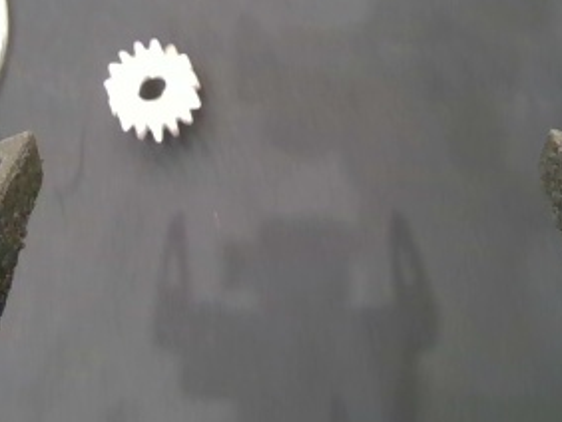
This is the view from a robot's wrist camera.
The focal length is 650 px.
breadth of the smaller gear near (152,84): 41 millimeters
depth reading for the smaller gear near (152,84): 306 millimeters
